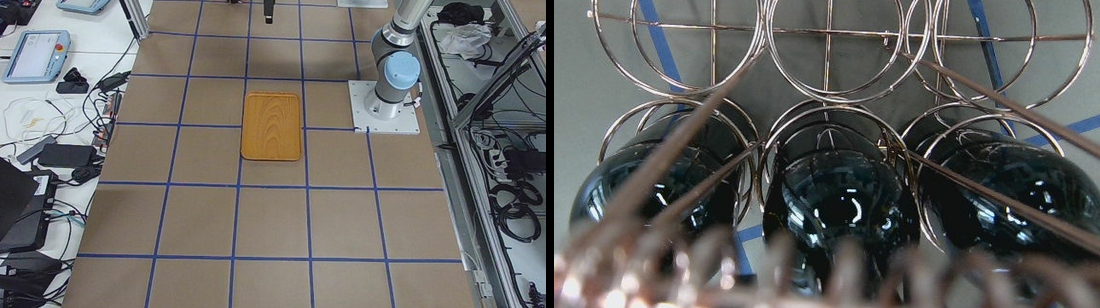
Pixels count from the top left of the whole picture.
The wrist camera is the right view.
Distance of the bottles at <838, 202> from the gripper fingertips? 3.8 cm.
